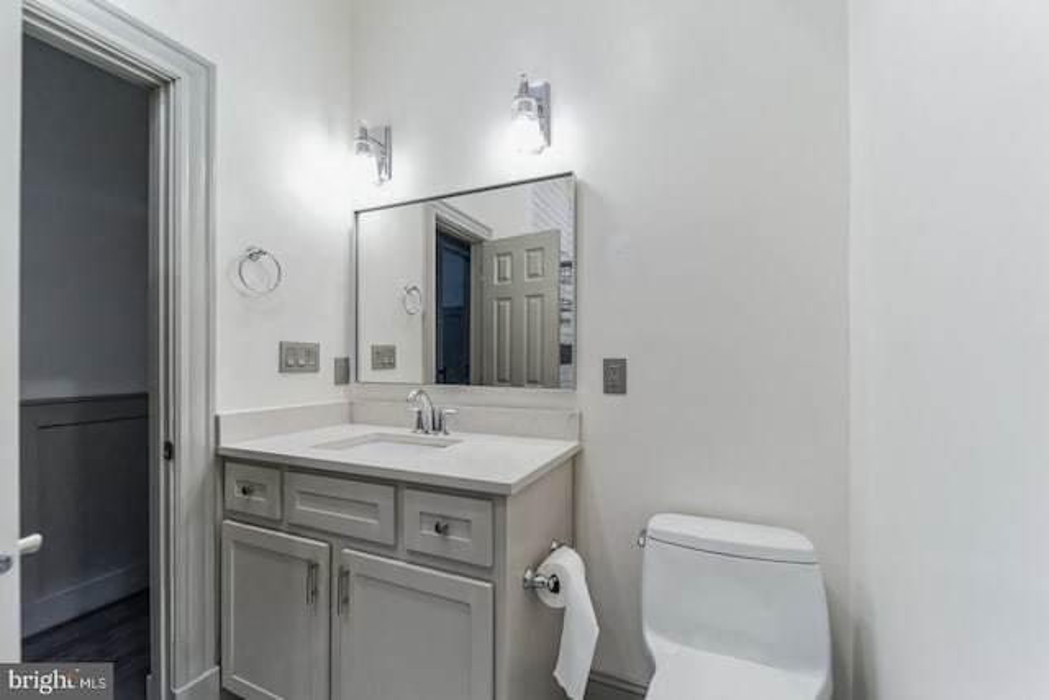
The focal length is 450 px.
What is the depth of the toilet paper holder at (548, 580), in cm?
119.6
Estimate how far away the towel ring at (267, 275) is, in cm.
157.8
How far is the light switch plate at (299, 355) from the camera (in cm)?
175.5
